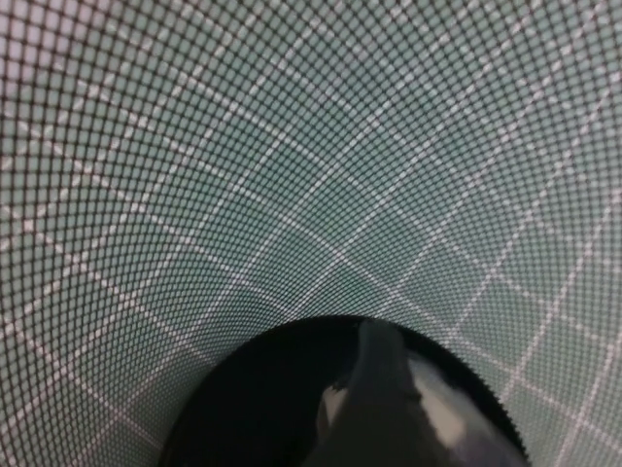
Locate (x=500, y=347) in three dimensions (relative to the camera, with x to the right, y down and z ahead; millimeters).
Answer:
(108, 60, 331)

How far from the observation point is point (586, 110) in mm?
407

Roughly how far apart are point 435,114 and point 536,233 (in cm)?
10.6

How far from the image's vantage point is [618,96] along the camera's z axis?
1.357ft

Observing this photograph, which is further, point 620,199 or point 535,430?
point 620,199

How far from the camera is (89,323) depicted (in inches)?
13.01

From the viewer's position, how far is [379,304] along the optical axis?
13.41 inches

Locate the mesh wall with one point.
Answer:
[242, 176]

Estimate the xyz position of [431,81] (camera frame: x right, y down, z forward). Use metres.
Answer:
(0.088, -0.113, 0.415)

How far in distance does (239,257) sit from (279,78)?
0.435 ft

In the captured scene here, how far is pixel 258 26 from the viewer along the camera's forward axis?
1.314ft

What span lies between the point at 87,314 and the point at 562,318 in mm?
270

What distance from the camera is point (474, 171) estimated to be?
0.383 metres

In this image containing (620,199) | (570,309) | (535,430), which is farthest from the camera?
(620,199)

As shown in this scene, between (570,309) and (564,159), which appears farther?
(564,159)

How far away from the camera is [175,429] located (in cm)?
30.6

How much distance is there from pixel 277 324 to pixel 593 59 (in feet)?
0.989

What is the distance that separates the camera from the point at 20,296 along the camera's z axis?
33.5cm
